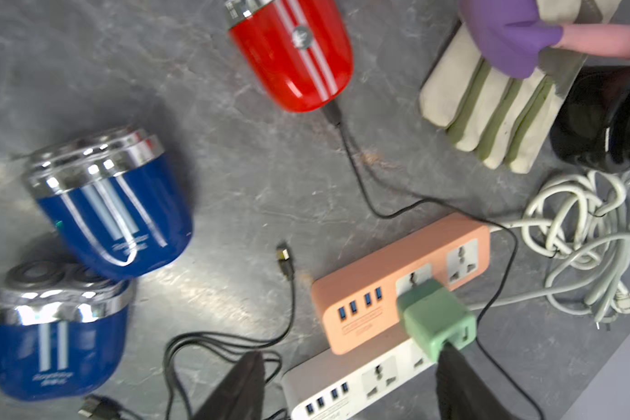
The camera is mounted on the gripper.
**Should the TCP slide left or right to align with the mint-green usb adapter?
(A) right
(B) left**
A

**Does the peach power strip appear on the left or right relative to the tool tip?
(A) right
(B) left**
A

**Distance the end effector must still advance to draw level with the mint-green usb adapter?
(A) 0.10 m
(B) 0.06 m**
A

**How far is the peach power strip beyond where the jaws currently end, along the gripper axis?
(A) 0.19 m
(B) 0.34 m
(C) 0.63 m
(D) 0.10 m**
D

